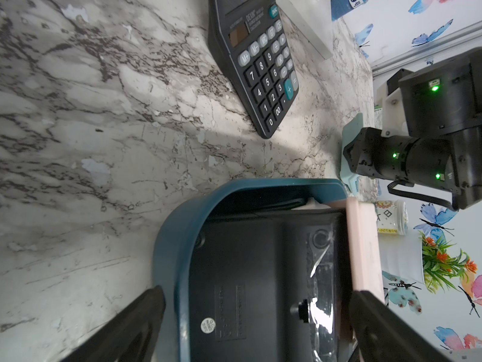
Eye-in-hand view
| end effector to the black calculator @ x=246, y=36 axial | 6.8in. |
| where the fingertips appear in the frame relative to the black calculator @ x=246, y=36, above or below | Below. |
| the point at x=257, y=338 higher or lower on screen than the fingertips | Lower. |
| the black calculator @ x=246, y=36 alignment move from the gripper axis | Left: 0.4in, up: 4.7in. |
